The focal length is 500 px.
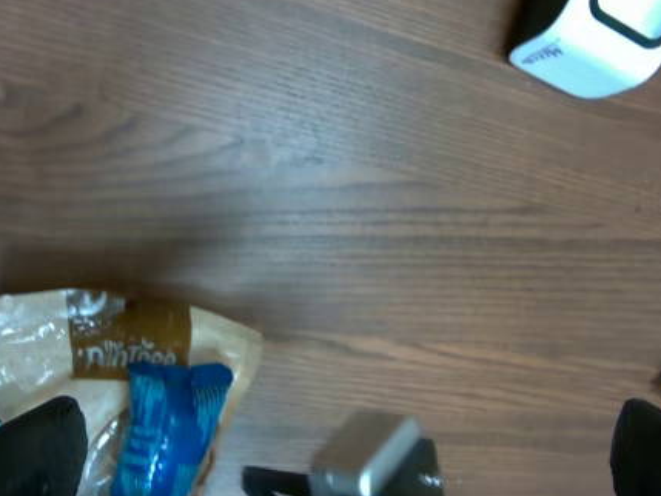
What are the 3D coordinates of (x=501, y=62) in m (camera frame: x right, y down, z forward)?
(0.126, -0.137, 0.365)

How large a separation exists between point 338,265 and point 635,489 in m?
0.28

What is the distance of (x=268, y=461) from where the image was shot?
36.3 cm

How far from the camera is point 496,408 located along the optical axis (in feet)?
1.37

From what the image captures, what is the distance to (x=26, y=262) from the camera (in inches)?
11.66

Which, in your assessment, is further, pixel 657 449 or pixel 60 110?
pixel 60 110

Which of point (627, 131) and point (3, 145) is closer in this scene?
point (3, 145)

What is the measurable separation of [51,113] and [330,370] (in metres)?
0.24

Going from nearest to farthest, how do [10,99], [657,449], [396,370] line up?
[657,449]
[10,99]
[396,370]

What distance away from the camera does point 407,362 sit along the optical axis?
38.3 cm

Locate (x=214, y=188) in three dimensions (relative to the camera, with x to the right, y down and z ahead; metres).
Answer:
(-0.073, -0.038, 0.321)

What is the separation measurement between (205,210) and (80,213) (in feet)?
0.24

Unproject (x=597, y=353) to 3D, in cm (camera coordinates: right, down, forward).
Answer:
(23.8, 9.4, 43.9)

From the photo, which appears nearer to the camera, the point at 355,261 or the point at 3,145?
the point at 3,145

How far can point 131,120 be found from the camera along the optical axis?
30.0 cm

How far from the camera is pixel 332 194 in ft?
1.13

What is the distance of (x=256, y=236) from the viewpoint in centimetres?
33.3

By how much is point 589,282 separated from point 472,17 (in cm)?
24.0

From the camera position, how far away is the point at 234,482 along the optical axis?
35.8cm

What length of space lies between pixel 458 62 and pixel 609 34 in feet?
0.32

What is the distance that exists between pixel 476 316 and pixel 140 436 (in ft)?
0.84

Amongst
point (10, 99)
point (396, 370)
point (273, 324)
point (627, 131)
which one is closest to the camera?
point (10, 99)

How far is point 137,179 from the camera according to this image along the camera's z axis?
1.005ft
